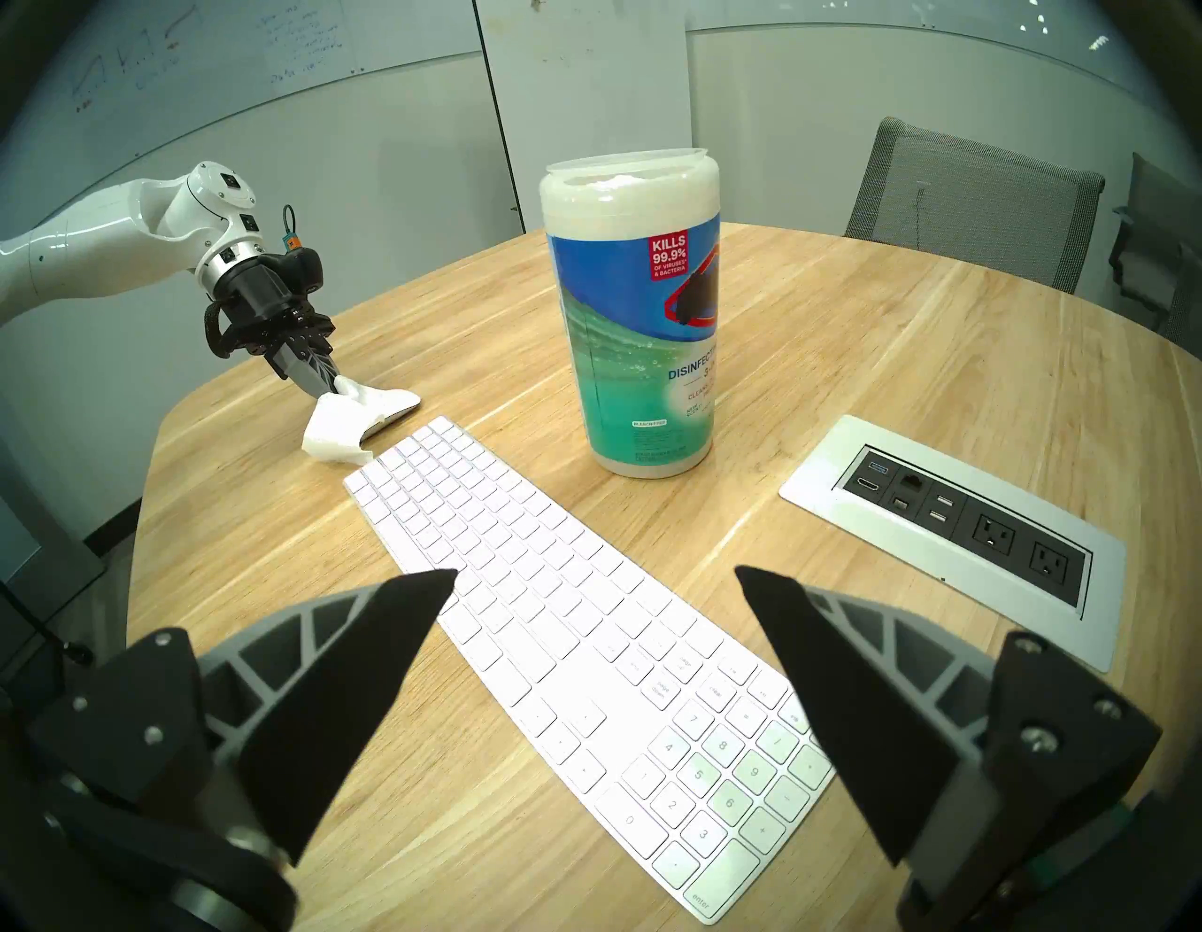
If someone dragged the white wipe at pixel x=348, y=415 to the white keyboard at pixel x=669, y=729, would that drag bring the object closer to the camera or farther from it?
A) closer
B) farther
A)
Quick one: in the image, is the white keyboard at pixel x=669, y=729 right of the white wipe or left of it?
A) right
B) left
A)
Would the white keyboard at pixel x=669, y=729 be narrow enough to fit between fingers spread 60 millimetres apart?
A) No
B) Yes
A)
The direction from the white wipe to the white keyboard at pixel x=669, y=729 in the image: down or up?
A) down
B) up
A)
